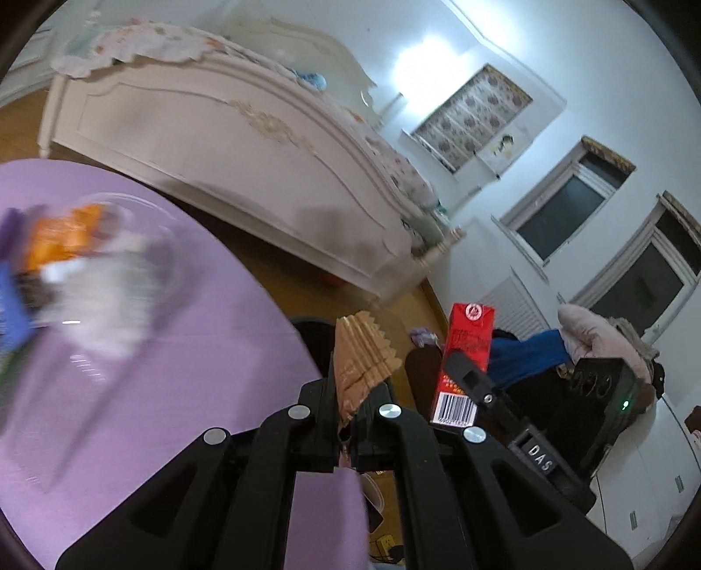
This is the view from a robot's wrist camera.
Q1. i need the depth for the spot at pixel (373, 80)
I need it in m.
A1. 2.187m

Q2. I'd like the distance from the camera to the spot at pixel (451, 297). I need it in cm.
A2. 223.7cm

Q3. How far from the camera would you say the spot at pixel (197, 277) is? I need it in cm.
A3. 22.4cm

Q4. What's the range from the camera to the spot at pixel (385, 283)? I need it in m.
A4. 1.383m

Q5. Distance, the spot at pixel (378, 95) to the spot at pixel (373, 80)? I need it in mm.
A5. 198mm

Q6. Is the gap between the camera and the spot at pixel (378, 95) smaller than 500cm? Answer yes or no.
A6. yes

